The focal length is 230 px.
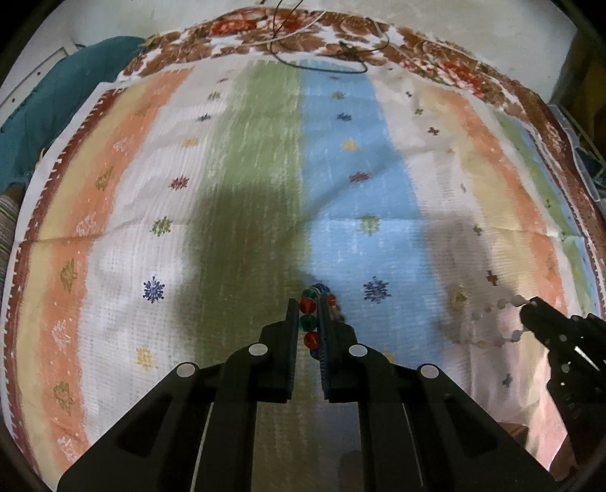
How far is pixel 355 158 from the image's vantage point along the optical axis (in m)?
0.242

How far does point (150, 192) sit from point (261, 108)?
17.8 centimetres

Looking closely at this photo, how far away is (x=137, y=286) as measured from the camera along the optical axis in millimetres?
160

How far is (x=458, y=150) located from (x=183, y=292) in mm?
392

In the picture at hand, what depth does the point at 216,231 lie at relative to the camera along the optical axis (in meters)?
0.190

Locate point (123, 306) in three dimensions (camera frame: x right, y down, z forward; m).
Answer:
(-0.158, 0.049, 0.150)

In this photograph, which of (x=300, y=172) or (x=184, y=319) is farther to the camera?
(x=300, y=172)

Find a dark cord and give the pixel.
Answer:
(323, 69)

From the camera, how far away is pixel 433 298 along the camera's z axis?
180mm

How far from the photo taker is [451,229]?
0.208 meters

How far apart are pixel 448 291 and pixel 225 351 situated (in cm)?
19.5

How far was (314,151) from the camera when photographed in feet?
0.789

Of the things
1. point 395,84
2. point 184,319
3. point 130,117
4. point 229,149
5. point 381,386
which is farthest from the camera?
point 395,84

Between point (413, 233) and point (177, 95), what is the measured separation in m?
0.406

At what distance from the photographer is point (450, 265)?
0.194 m

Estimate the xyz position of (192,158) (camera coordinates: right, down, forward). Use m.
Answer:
(-0.127, -0.101, 0.223)

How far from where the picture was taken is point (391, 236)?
201 millimetres

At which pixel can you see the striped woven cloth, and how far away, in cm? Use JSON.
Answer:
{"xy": [242, 158], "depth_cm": 22.8}

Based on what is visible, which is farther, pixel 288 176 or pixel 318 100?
pixel 318 100
